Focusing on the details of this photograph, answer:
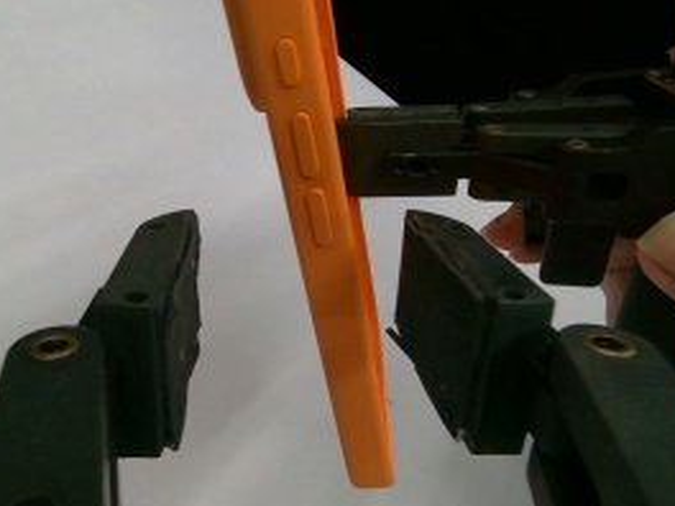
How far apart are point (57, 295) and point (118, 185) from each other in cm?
8.4

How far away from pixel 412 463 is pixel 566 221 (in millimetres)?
171

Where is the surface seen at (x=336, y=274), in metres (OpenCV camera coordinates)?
(-0.001, 0.004, 0.116)

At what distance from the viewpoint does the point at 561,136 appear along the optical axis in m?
0.157

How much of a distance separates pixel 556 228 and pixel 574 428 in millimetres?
108

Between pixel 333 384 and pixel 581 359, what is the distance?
70 millimetres

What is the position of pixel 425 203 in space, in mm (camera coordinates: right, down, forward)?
(66, -38, 440)

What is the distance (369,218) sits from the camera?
1.289 ft

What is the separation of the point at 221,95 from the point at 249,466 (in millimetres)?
273

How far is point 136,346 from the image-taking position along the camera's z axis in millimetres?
73

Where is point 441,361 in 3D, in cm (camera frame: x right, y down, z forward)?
(1.7, 1.8, 9.6)

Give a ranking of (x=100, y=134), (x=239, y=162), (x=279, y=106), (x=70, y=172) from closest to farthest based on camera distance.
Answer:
(x=279, y=106)
(x=70, y=172)
(x=100, y=134)
(x=239, y=162)

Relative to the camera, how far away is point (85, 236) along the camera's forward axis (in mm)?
271

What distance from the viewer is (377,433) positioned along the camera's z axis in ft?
0.466

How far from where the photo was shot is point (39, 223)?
26.2cm

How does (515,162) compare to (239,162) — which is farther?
(239,162)

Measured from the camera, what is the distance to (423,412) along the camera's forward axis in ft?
0.997

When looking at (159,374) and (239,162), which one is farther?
(239,162)

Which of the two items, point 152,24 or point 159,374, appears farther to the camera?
point 152,24

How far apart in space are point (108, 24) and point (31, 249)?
0.737 feet

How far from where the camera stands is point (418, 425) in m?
0.296

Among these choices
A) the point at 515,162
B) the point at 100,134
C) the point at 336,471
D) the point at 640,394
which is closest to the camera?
the point at 640,394

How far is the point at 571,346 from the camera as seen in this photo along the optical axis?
0.254ft
